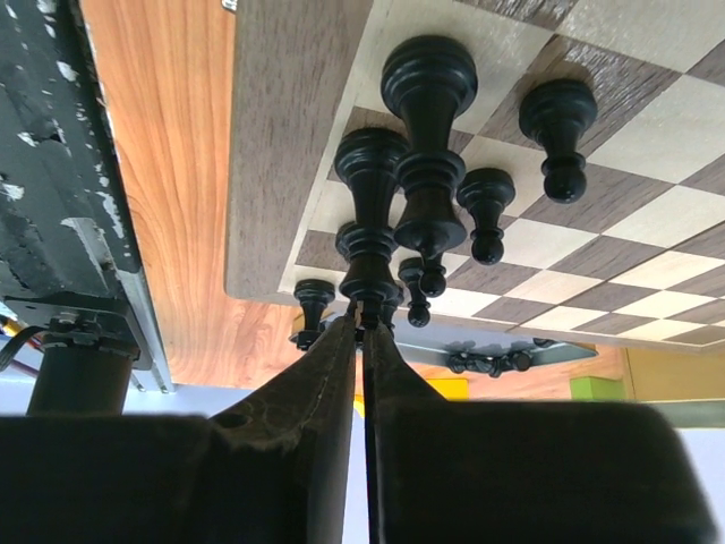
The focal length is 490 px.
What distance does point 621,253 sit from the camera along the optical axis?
0.542 feet

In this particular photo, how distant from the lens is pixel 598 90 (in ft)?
0.322

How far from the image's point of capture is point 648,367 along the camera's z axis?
0.304 m

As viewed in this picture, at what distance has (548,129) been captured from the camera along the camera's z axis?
97 mm

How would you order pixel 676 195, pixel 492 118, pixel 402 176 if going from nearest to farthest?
pixel 402 176 < pixel 492 118 < pixel 676 195

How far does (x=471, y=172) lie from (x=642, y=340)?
0.644ft

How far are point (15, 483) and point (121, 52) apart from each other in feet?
0.413

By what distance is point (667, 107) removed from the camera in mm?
101

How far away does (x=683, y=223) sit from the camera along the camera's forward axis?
0.145 metres

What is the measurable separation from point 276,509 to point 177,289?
0.848 feet

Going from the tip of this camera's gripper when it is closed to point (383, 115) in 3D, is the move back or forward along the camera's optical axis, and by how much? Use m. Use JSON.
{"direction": "back", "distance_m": 0.040}

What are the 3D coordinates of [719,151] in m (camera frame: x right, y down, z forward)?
(0.086, -0.029, 0.113)

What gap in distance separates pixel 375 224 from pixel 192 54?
6.9 cm

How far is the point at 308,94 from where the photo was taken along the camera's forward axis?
0.343 ft

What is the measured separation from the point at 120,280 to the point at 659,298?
0.927ft

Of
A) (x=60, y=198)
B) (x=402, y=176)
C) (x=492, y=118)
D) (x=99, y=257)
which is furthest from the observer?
(x=99, y=257)

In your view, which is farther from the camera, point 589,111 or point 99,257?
point 99,257

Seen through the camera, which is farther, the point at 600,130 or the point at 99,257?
the point at 99,257

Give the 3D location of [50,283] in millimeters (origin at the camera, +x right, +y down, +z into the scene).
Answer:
(-185, 7, 293)

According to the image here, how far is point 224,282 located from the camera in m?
0.212

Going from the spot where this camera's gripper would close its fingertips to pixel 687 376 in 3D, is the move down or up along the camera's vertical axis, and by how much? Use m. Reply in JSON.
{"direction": "down", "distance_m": 0.048}

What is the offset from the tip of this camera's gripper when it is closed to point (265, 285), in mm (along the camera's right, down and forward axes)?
(-40, -12, 60)

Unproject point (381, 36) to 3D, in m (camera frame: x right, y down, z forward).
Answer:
(0.004, -0.044, 0.090)

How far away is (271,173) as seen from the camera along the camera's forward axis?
133 millimetres

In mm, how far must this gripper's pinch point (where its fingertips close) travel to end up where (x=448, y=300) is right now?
78

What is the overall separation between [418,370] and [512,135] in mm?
385
